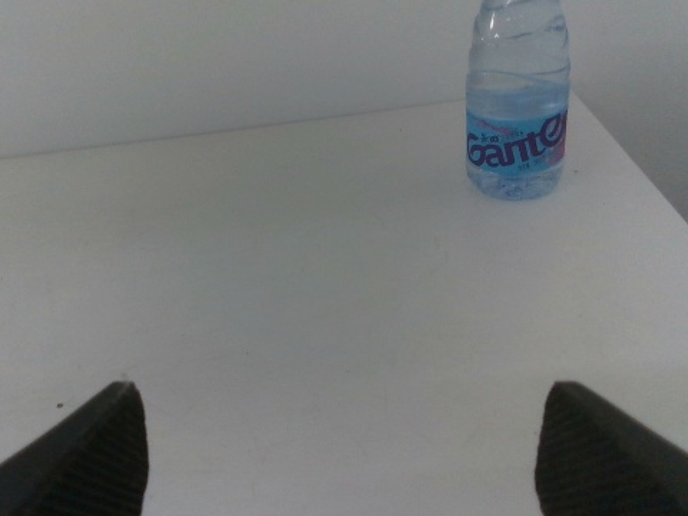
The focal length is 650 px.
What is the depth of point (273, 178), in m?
0.527
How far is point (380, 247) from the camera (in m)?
0.425
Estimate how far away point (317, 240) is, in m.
0.442
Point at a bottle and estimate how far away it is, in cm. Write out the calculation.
Location: (519, 49)
Edges: (466, 99), (566, 99)
Span in pixels = 566 - 466 = 100 px
Real span ≈ 6.3 cm
Depth = focal length · real span / span in pixels = 650 · 6.3 / 100 = 41.0 cm
